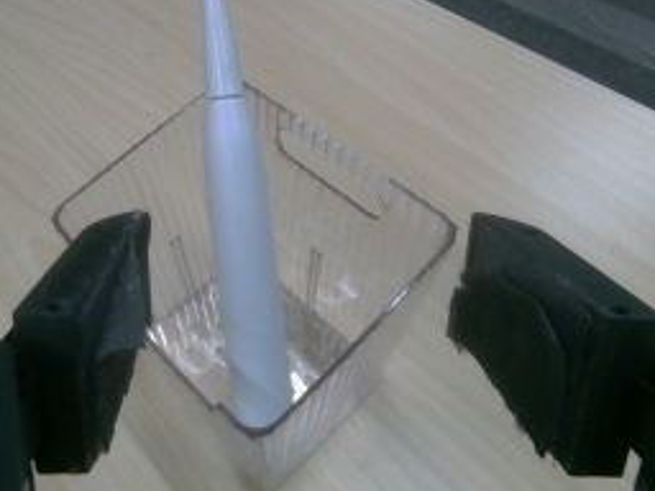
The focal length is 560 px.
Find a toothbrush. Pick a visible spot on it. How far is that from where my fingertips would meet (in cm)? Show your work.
Where the fingertips would meet: pixel (298, 254), depth ≈ 11.2 cm
Toothbrush: pixel (239, 203), depth ≈ 21.0 cm
Ahead = object depth − fingertip depth = 21.0 − 11.2 = 9.8 cm
Right of the fingertips ≈ -1.4 cm
Down from the fingertips ≈ -1.2 cm
Distance = √(ahead² + right² + down²) = √(9.8² + (-1.4)² + (-1.2)²) = 10.0 cm
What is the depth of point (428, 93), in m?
0.387
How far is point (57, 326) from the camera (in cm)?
6.7
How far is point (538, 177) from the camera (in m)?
0.338
